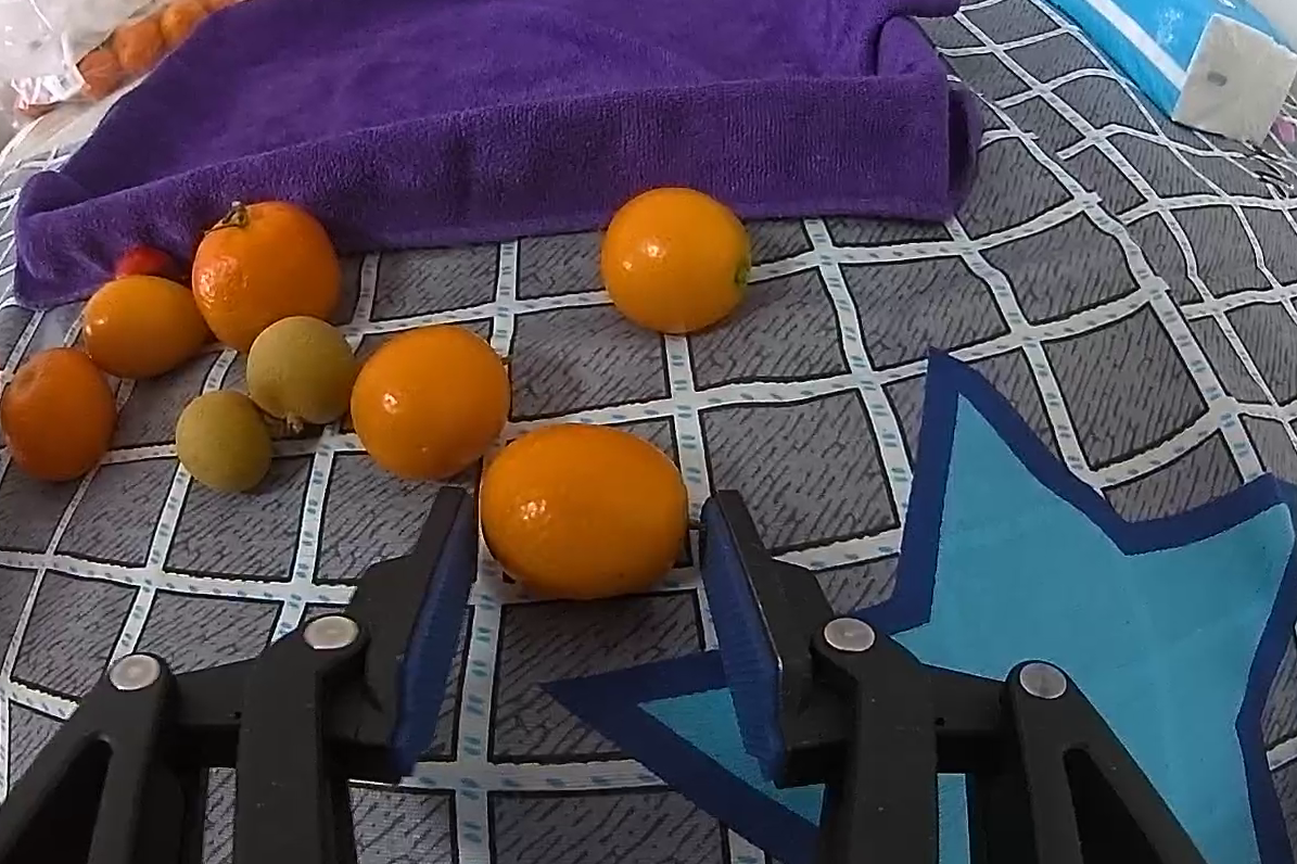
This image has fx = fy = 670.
From this photo, how wide is the small smooth orange seen at (x=583, y=511)? Reply in plain English.
Answer: I'd estimate 34 mm.
Depth reading at the purple towel seen at (x=510, y=86)? Reply in plain English.
Answer: 245 mm from the camera.
